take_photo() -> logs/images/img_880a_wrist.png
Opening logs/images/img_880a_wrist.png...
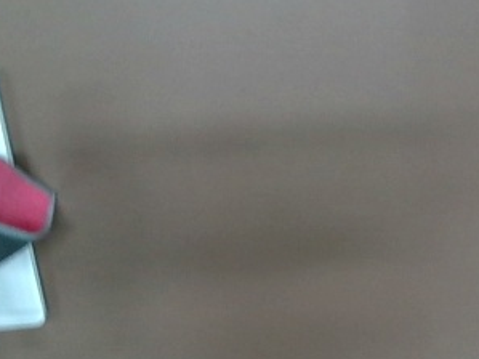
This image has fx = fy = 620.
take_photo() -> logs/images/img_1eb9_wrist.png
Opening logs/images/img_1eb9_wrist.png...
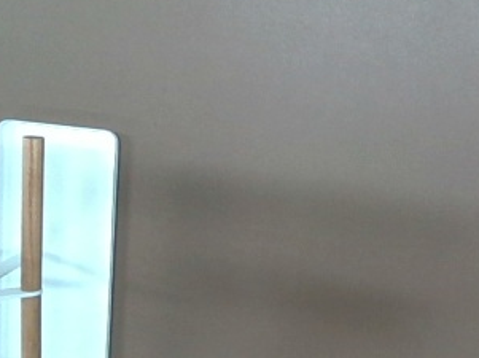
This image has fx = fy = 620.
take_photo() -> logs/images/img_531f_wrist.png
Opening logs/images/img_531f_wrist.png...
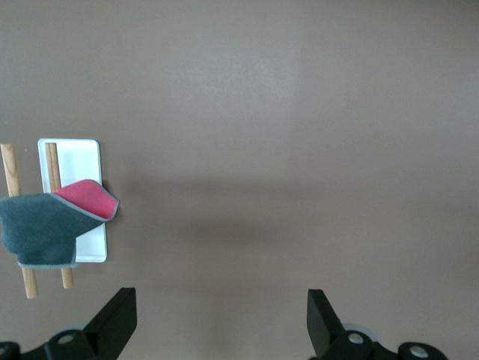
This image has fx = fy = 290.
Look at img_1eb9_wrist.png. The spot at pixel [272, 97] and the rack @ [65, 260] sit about 24.0 centimeters from each other.
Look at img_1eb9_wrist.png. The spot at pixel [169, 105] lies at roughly 55.8 centimeters from the camera.
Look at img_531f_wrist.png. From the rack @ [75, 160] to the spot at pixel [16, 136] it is 11.1 centimeters.
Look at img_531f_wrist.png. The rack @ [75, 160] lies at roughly 53.1 centimeters from the camera.
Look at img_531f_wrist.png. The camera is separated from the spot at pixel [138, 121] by 52.5 centimeters.
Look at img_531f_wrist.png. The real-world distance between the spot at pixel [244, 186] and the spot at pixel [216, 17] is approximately 30.2 centimeters.
